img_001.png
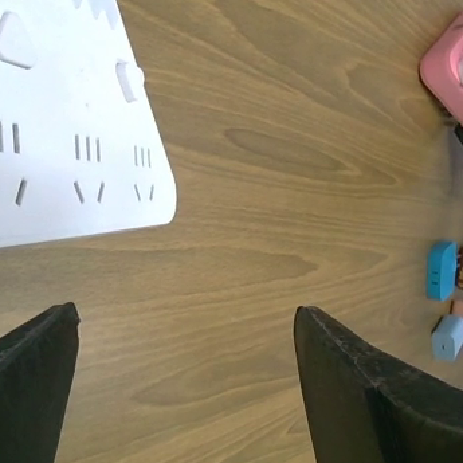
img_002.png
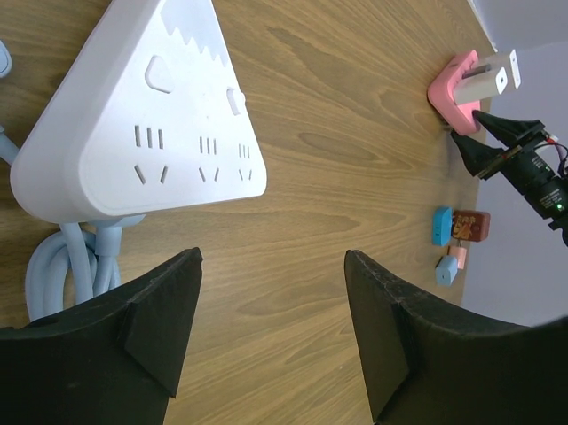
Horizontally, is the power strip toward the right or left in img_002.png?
left

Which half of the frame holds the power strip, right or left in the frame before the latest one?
left

